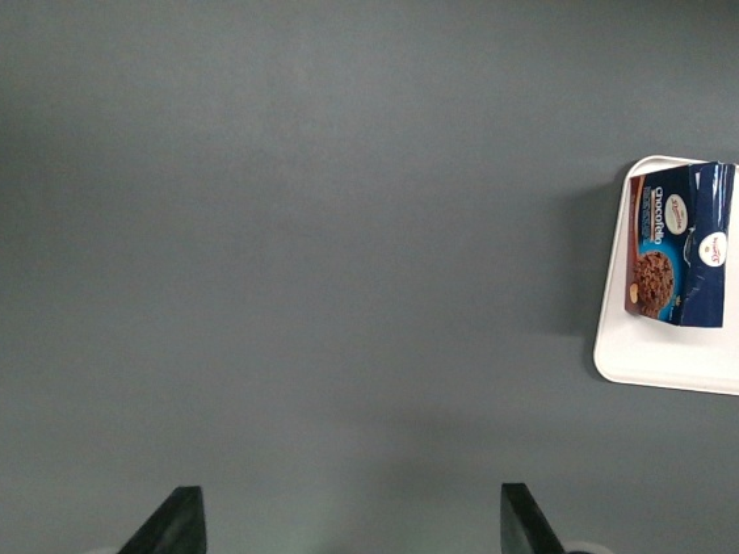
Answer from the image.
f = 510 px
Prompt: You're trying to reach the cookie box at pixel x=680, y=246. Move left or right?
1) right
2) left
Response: 1

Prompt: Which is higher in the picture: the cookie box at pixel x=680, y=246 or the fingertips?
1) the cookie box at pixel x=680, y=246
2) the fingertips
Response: 1

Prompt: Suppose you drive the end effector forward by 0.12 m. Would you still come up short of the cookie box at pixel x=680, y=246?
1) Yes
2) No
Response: 1

